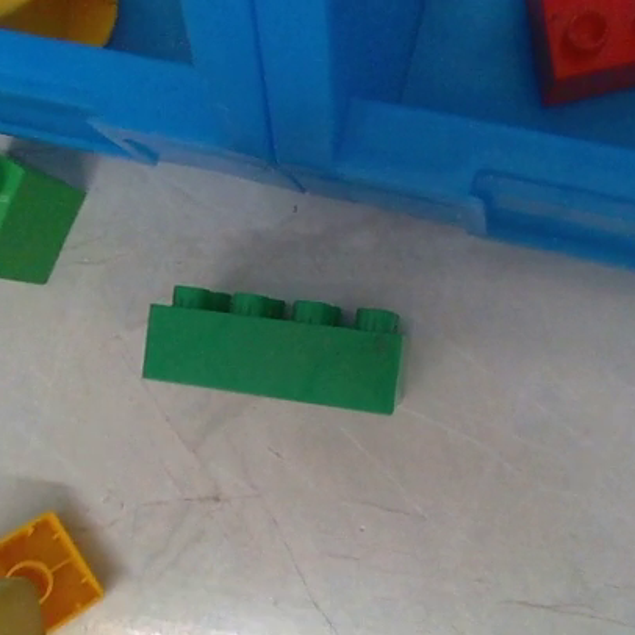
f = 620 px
<question>Along the image's horizontal, which way should someone push the small green brick at x=8, y=218 to move it toward the red lego at x=599, y=47, left or right?</question>
<answer>right</answer>
<question>If columns are counted from the image's right edge, is the red lego at x=599, y=47's column number minus the small green brick at x=8, y=218's positive or negative?</question>
<answer>negative</answer>
